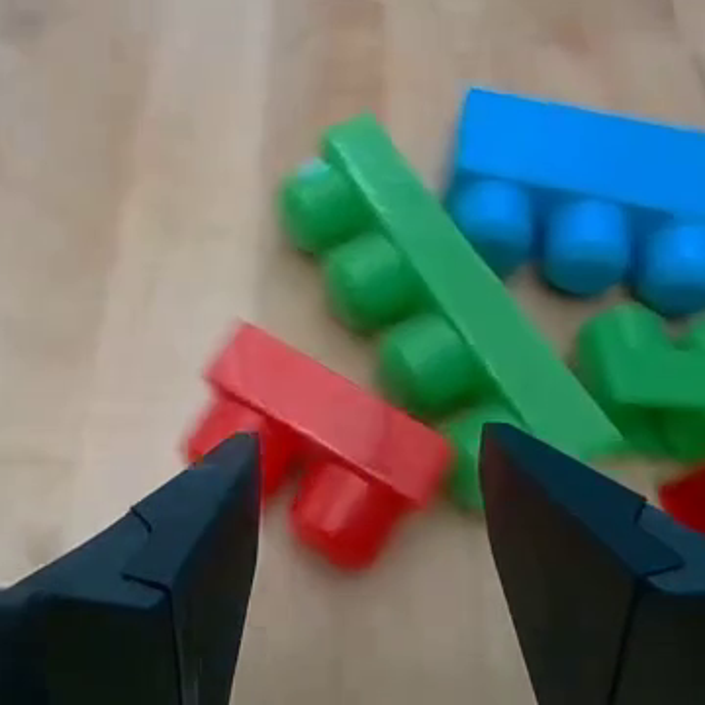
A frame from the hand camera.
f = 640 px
Operator: The short red block at [328, 441] is the destination. Which way should the long green block at [443, 312] be pushed: left or right?
Robot: left
Operator: Across the image, toward the long blue block at [651, 187], which way does the short red block at [328, 441] need to go? Left or right?
Robot: right
Operator: The long blue block at [651, 187] is the goal: which vertical direction on screen gets the short red block at [328, 441] there?
Robot: up
Operator: Can you tell me whether moving the gripper 3 inches forward would bring its fingertips beyond the short red block at [328, 441]? True or false?
Robot: True.
Operator: quick one: in the image, would the long green block at [443, 312] go down or up to get to the short red block at [328, 441]?
Robot: down
